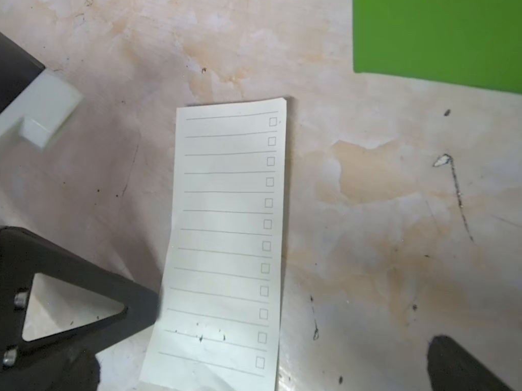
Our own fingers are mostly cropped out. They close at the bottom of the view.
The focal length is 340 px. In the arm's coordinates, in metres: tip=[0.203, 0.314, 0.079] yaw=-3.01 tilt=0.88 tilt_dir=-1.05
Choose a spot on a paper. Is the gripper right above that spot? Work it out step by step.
Paper: at (210, 354)
Going straight down, the gripper lands at: (326, 337)
Error right in the image ≈ -0.060 m
Error up in the image ≈ -0.010 m
Image right, in the arm's axes = (cos(yaw), sin(yaw)) = (cos(-3.01), sin(-3.01)) = (-0.991, -0.131)
Image up, in the arm's axes = (-sin(yaw), cos(yaw)) = (0.131, -0.991)
Move = error right × image right + error up × image up = -0.060 × (-0.991, -0.131) + (-0.010) × (0.131, -0.991) = (0.058, 0.018) m
Target = tip + move = (0.203, 0.314) + (0.058, 0.018) = (0.261, 0.332) m
Length of the move = √(0.058² + 0.018²) = 0.061 m
Lined up (within 0.02 m)? 0.061 ≥ 0.02, so no
